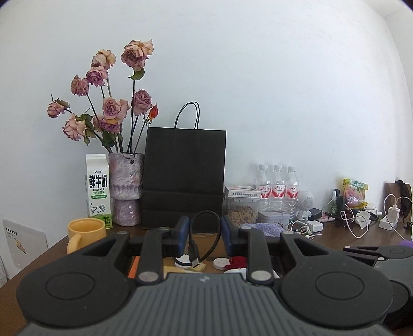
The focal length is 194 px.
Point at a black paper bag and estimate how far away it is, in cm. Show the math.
Position in the image: (184, 176)
Edge pixels: (142, 176), (224, 180)
Apparent span = sqrt((224 - 142)^2 + (180 - 176)^2) = 82 px
Real span ≈ 25.4 cm
Depth = focal length * real span / apparent span = 194 * 25.4 / 82 = 60.1 cm
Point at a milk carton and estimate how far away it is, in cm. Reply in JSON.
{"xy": [97, 186], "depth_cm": 51.3}
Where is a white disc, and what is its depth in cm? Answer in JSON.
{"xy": [220, 263], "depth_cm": 39.0}
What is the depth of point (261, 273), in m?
0.061
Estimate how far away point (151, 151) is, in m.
0.582
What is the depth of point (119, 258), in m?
0.072
